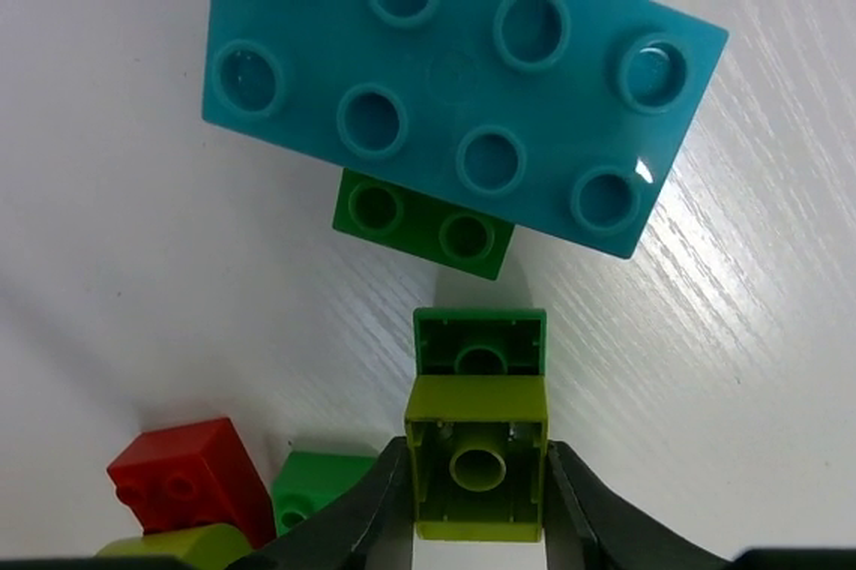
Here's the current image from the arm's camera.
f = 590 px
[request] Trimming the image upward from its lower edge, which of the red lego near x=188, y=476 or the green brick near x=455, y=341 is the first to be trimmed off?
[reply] the red lego
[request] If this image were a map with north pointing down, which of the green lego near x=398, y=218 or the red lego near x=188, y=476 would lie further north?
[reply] the red lego
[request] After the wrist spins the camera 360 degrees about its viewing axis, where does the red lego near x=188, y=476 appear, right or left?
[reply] left
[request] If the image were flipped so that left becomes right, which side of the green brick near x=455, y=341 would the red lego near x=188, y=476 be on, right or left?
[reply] right
